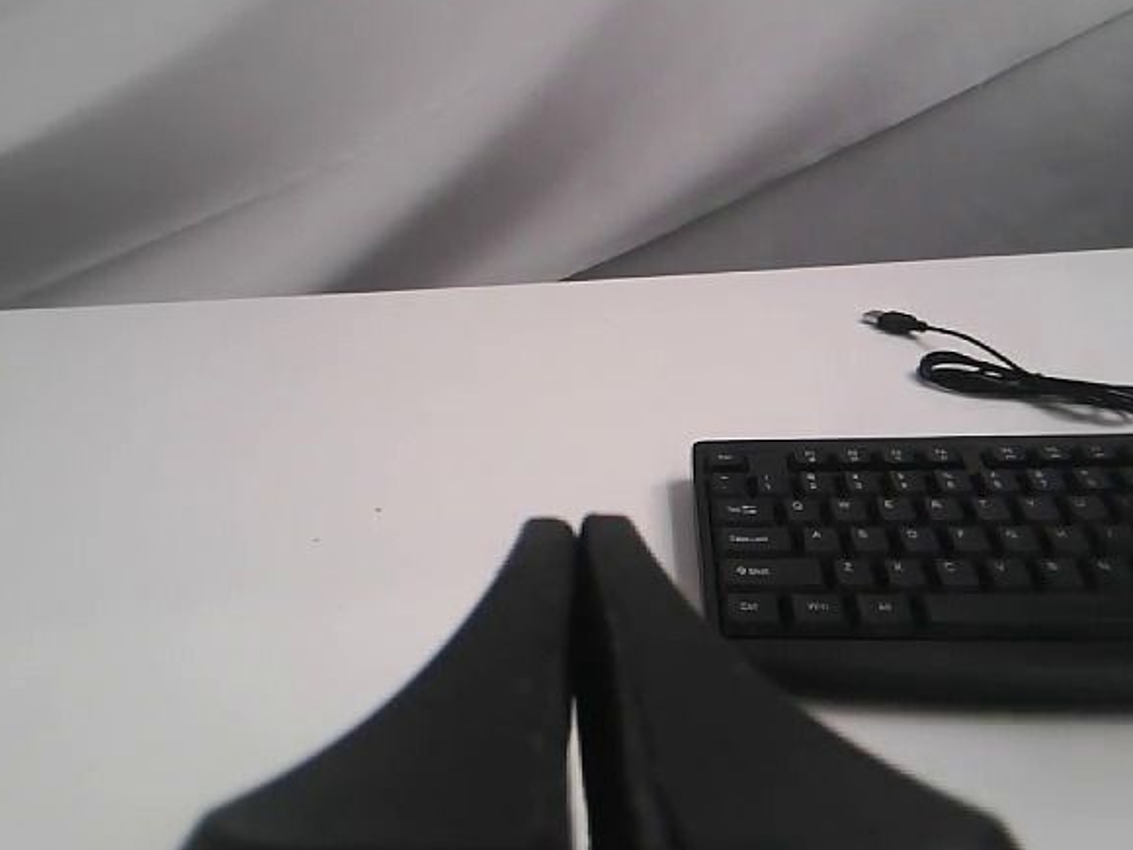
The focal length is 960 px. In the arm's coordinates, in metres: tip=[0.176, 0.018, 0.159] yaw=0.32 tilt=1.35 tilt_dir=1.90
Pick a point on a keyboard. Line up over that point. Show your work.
Keyboard: pixel (924, 540)
Spot straight below the gripper: below the picture
Offset right in the picture ≈ 0.124 m
Offset up in the picture ≈ 0.191 m
Picture right, in the arm's axes = (cos(yaw), sin(yaw)) = (cos(0.32), sin(0.32)) = (0.949, 0.315)
Picture up, in the arm's axes = (-sin(yaw), cos(yaw)) = (-0.315, 0.949)
Move = offset right × picture right + offset up × picture up = 0.124 × (0.949, 0.315) + 0.191 × (-0.315, 0.949) = (0.058, 0.220) m
Target = tip + move = (0.176, 0.018) + (0.058, 0.220) = (0.234, 0.238) m
Distance to move = √(0.058² + 0.220²) = 0.228 m
Lined up before moving (within 0.02 m)? 0.228 ≥ 0.02, so no
